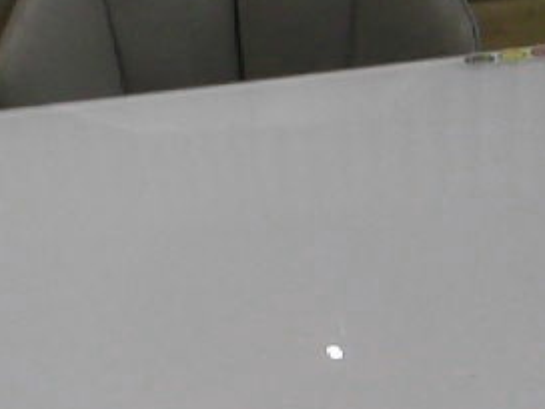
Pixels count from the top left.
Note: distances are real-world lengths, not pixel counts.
The distance separating the spot at (217, 285) and the spot at (31, 19) is roughly 20 in.
The distance between the lens and the spot at (317, 301) is 23 in.
In this image, the depth of the spot at (17, 355) is roughly 22 in.
Comparing the spot at (457, 111) and the spot at (31, 19), the smaller distance from the camera belongs to the spot at (457, 111).
A straight line from the spot at (17, 355) to the spot at (457, 111) would be 16 in long.
The camera is separated from the spot at (381, 333) by 21 in.
Measured point to point, the spot at (317, 301) and the spot at (63, 5) are 22 in apart.
